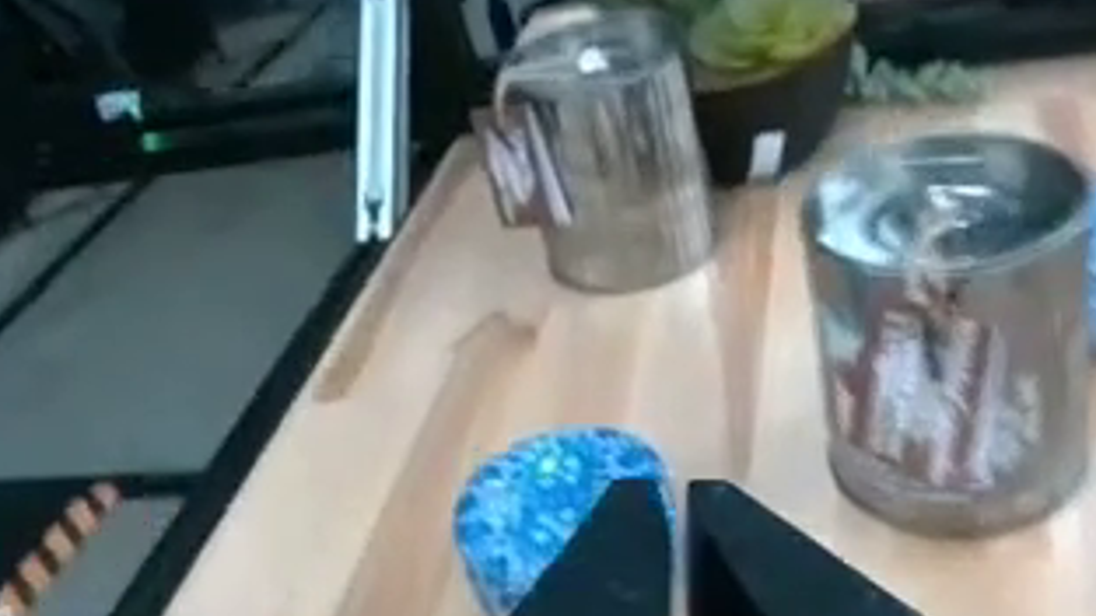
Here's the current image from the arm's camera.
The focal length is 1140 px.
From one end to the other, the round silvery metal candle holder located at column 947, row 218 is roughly 0.111m.
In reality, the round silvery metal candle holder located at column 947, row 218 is 0.069m wide.
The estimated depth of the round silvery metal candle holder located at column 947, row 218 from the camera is 0.302m.
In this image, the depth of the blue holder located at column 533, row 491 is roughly 0.316m.
